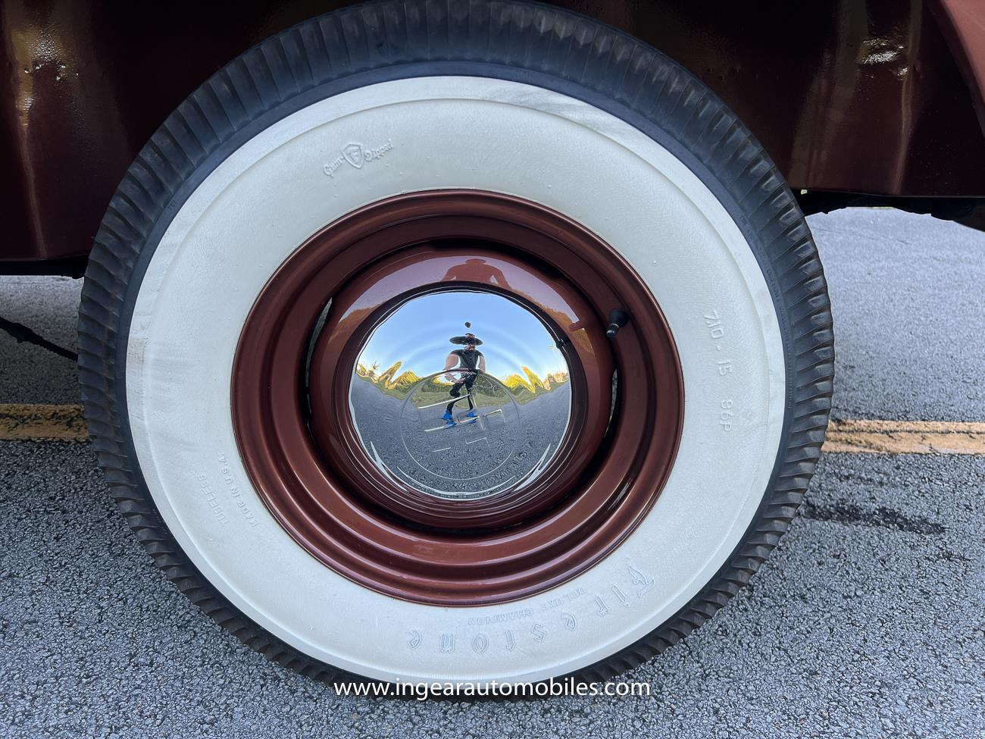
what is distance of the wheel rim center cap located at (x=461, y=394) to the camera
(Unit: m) ~0.905m.
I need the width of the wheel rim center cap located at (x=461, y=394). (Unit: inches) ~8.3in.
